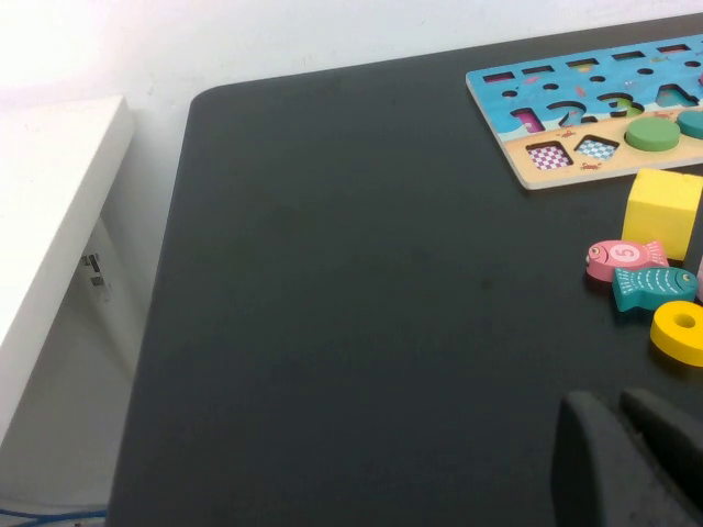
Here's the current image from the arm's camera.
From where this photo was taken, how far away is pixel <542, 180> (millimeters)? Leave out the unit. 472
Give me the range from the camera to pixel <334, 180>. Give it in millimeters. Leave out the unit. 507
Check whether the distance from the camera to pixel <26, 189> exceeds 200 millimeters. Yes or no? yes
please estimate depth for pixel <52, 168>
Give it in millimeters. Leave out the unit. 568
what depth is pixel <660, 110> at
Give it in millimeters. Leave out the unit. 523
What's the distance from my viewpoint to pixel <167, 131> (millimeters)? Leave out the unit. 704
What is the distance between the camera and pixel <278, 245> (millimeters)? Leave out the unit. 450
